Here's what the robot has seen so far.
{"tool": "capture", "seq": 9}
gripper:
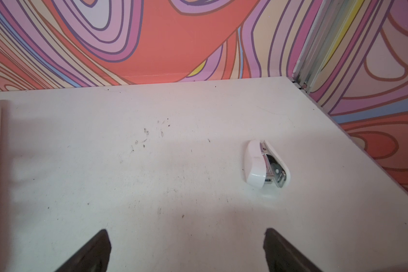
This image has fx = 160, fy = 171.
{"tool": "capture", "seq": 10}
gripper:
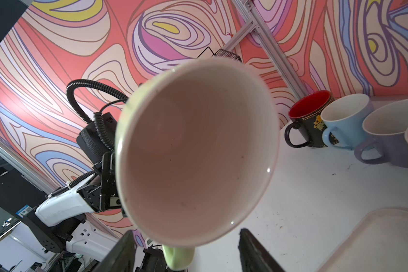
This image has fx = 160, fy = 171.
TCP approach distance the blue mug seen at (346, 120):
10.3 inches
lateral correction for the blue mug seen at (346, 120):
right
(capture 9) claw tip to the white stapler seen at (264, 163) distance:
5.0 inches
